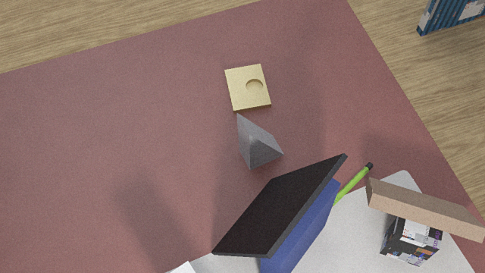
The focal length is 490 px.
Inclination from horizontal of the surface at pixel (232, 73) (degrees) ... 0
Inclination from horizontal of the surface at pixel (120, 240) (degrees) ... 0
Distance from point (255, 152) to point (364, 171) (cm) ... 19.2
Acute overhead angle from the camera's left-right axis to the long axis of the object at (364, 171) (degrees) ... 44
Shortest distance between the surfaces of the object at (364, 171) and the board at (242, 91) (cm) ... 20.1
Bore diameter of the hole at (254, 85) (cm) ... 3.3
